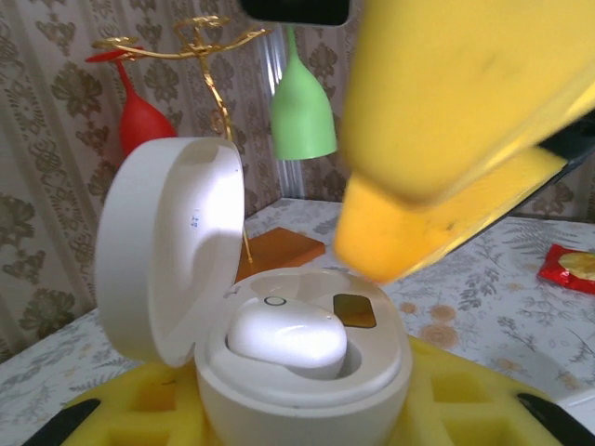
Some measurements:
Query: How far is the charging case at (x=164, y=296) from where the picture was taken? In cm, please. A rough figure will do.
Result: Around 6 cm
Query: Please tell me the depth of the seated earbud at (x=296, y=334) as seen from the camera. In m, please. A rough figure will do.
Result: Around 0.06 m
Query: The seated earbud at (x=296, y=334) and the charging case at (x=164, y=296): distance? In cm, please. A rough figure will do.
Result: Around 2 cm
